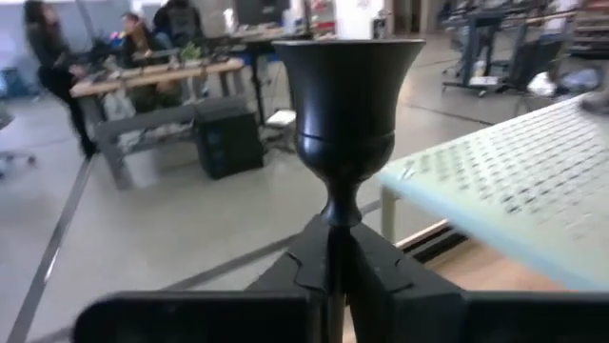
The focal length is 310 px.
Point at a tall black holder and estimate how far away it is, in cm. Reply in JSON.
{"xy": [343, 113], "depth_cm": 7.9}
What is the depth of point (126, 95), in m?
2.595
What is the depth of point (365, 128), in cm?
8.1
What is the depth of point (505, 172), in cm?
21.2
